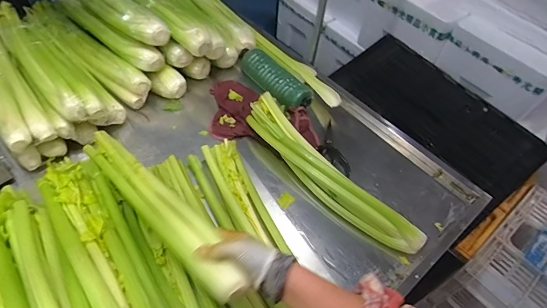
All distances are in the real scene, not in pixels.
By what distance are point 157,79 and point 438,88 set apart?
0.804 meters

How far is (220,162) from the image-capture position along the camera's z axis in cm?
71.2

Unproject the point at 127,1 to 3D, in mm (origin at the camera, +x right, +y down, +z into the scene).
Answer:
(-340, -355, 827)

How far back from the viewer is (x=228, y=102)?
0.831 metres

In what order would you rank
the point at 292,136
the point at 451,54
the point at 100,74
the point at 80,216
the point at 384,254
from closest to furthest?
the point at 80,216 < the point at 384,254 < the point at 292,136 < the point at 100,74 < the point at 451,54

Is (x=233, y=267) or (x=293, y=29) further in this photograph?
(x=293, y=29)

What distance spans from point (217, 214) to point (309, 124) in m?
0.299

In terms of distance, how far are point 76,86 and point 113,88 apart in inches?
4.77

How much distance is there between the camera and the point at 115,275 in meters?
0.471

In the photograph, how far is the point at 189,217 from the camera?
21.19 inches

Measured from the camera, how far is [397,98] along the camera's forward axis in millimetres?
1055

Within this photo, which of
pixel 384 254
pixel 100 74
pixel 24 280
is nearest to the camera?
pixel 24 280

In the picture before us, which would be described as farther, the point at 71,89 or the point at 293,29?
the point at 293,29

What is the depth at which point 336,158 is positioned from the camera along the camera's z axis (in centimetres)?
77.7

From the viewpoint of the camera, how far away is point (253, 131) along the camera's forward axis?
78.9cm

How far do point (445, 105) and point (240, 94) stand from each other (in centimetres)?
61.3

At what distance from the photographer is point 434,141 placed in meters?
0.984

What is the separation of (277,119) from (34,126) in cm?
46.4

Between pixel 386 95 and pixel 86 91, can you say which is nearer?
pixel 86 91

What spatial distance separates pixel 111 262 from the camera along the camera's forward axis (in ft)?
1.604

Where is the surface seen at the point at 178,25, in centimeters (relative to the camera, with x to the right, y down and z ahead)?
(-22.0, -29.6, 81.9)

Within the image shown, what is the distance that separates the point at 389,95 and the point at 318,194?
0.511m

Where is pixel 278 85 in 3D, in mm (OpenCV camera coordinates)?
(11, -161, 829)
